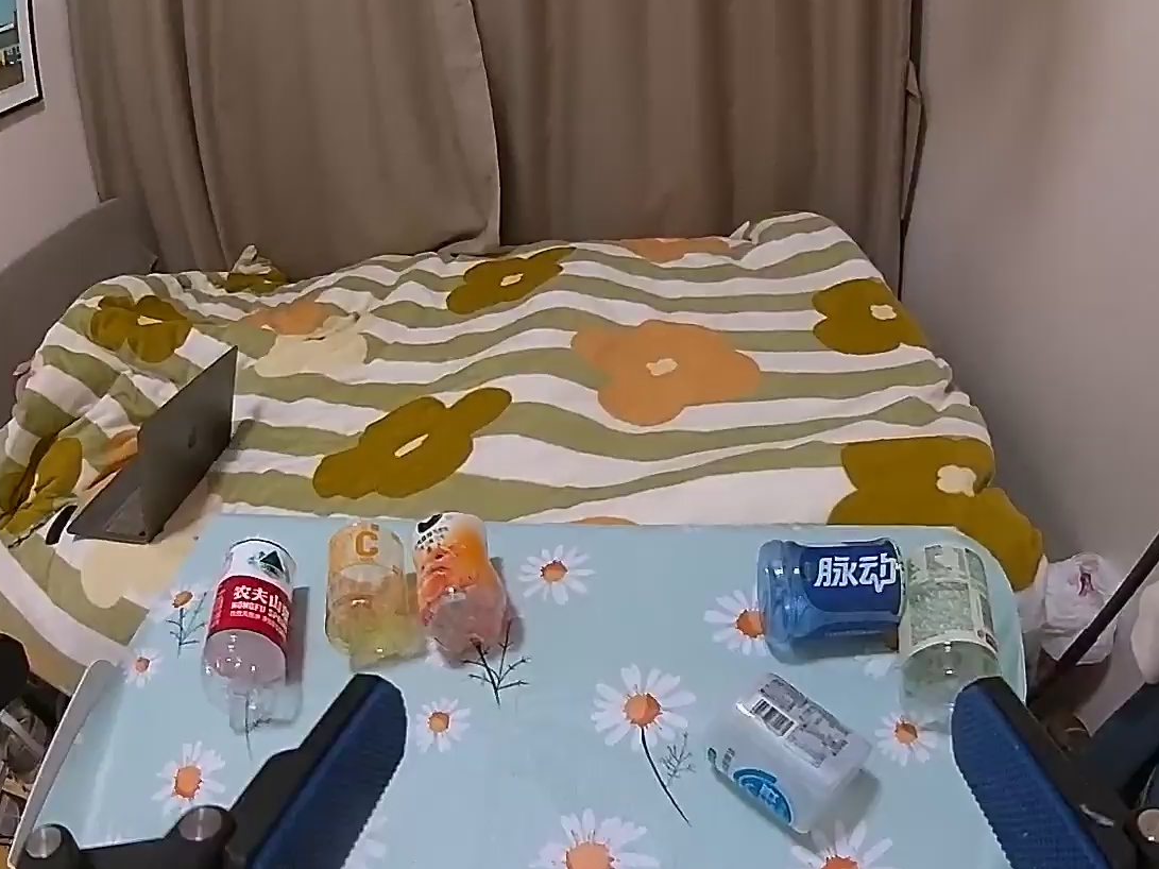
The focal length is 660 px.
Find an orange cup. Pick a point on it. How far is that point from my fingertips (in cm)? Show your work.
Where the fingertips would meet: pixel (679, 679), depth ~ 12.9 cm
Orange cup: pixel (459, 588), depth ~ 38.8 cm
Ahead = object depth - fingertip depth = 38.8 - 12.9 = 25.9 cm
Right of the fingertips ~ -13.4 cm
Down from the fingertips ~ 1.8 cm
Total distance = sqrt(ahead**2 + right**2 + down**2) = sqrt(25.9**2 + (-13.4)**2 + 1.8**2) = 29.2 cm
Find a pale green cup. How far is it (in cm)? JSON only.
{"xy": [950, 619], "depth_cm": 35.5}
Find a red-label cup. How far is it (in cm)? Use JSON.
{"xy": [251, 625], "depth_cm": 36.4}
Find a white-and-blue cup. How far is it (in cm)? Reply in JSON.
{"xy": [794, 752], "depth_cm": 30.2}
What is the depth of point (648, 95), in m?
1.323
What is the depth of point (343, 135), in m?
1.278
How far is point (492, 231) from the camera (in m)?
1.378
